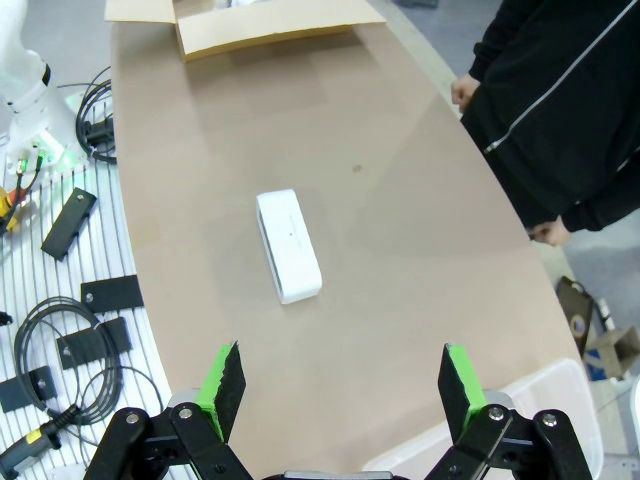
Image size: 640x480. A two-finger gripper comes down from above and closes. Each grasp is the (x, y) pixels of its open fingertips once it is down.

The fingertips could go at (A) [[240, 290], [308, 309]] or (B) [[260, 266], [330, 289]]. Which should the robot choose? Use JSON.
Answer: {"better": "B", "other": "slips"}

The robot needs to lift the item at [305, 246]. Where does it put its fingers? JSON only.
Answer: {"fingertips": [[261, 254], [313, 240]]}

